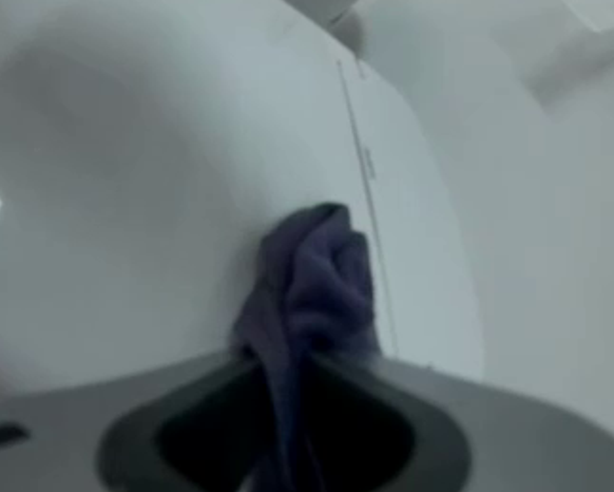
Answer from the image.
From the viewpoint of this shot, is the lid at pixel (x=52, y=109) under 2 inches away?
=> no
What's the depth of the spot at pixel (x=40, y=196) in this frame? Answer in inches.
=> 3.0 inches
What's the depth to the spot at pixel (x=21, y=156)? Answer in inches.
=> 2.8 inches
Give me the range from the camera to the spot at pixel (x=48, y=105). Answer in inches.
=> 3.1 inches
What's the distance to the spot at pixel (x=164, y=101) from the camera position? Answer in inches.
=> 4.6 inches
